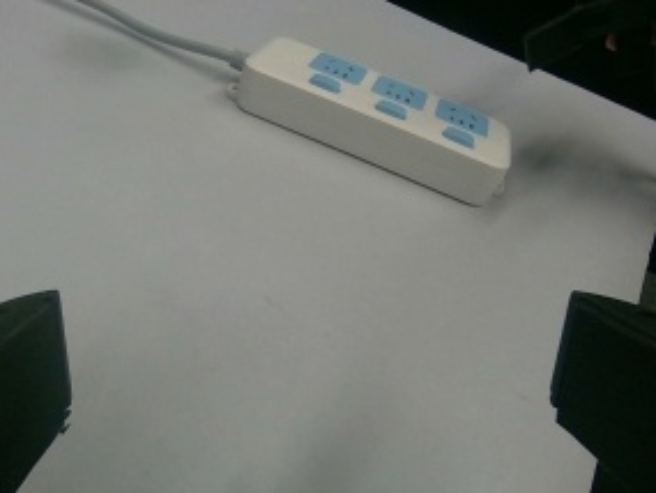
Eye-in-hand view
Work out how far the white power strip at (371,116) is from the camera's viewpoint. -> approximately 28.6 cm
How much length does the white power strip at (371,116) have? -> approximately 16.4 cm
